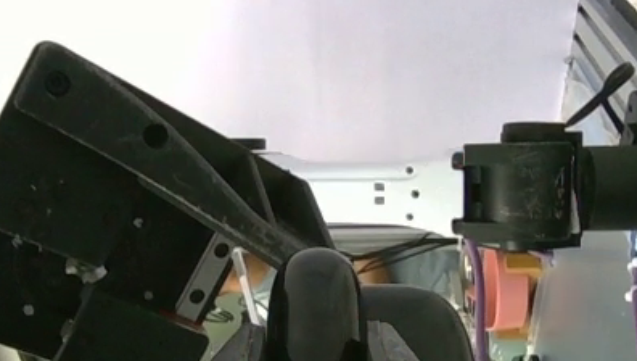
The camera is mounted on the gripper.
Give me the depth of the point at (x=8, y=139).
around 21.9 centimetres
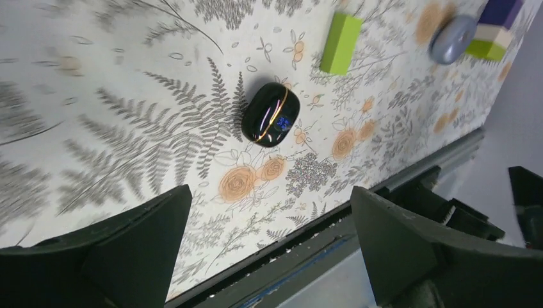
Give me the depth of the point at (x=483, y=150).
around 68.2 centimetres
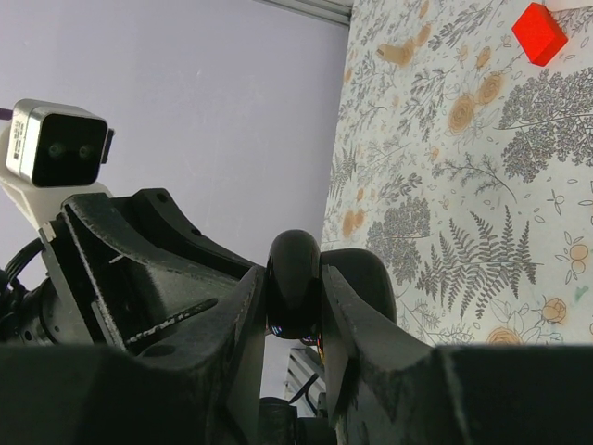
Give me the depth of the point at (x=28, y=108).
around 20.6 centimetres
